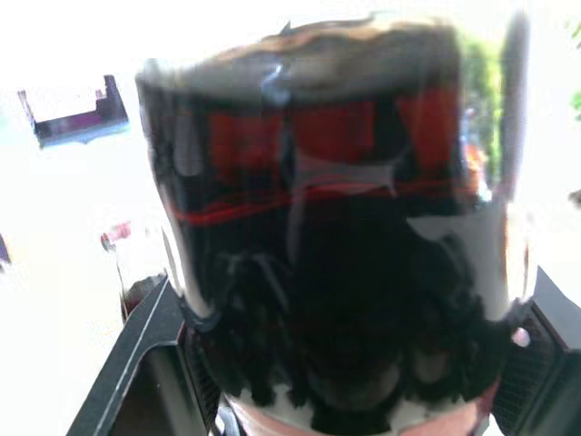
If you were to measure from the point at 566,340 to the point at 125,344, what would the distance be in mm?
73

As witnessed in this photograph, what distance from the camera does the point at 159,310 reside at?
0.07 metres

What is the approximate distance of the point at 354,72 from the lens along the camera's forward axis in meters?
0.06

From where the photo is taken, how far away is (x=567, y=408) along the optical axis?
0.06m

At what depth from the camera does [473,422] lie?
65 mm

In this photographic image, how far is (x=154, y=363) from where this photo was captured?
0.06 metres

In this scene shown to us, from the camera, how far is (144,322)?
2.46 inches

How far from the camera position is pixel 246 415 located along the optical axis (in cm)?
6.4

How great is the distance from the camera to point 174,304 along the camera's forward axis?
66 mm

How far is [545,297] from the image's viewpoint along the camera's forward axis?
0.06 meters

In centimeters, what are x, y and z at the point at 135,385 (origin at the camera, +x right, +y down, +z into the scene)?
(-2.4, 2.7, 5.7)

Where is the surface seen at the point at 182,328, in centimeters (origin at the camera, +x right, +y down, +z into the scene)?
(-1.8, 1.9, 6.2)

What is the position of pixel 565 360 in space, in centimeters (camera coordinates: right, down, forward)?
(4.5, 2.3, 5.7)
